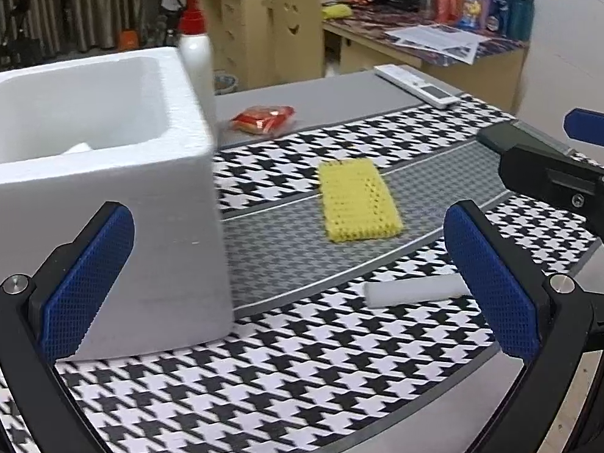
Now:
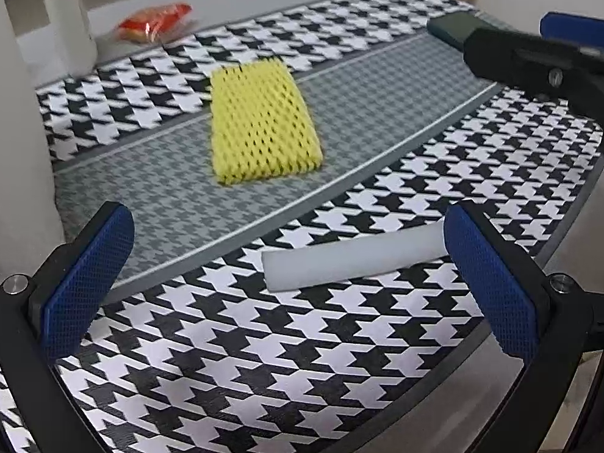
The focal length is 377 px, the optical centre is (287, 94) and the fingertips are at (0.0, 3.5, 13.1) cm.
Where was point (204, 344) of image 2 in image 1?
[324, 339]
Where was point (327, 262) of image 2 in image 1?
[405, 292]
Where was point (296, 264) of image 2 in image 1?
[384, 291]
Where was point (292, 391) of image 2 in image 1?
[382, 368]
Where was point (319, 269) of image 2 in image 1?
[400, 295]
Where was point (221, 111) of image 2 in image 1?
[329, 192]
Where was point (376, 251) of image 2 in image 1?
[437, 286]
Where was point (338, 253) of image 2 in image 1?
[412, 286]
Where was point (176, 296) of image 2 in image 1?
[304, 310]
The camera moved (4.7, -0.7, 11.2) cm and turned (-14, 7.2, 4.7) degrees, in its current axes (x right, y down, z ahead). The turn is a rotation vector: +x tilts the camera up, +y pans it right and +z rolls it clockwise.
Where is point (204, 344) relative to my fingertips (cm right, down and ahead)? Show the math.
In image 1: (324, 339)
Lens distortion: large, but it mostly cancels out here
With the camera's turn undone = (324, 339) rotated by (14, -7.2, -4.7) degrees = (289, 221)
Disparity in y = 221 - 344 = -123 px
Pixels from centre = 221 - 94 = 127 px
Depth = (focal length · move down - pixels from centre · move ahead) / disparity = (377 · (-0.7) - 127 · 11.2) / (-123) = (-263.9 - 1422.4) / (-123) = -1686.3 / (-123) = 13.7 cm
Right of the camera ≈ -3.7 cm
Down from the camera ≈ 11.1 cm
Offset = (right, down, depth) - fingertips = (-3.7, 11.1, 13.7) - (0.0, 3.5, 13.1) = (-3.7, 7.6, 0.6) cm
Is that point where the fingertips would close? no
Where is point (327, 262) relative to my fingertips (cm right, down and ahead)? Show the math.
In image 1: (405, 292)
Lens distortion: too large to triangulate
Estimated depth ≈ 17.7 cm
Right of the camera ≈ 2.0 cm
Down from the camera ≈ 8.6 cm
Offset = (right, down, depth) - fingertips = (2.0, 8.6, 17.7) - (0.0, 3.5, 13.1) = (2.0, 5.1, 4.6) cm
Is that point where the fingertips would close? no
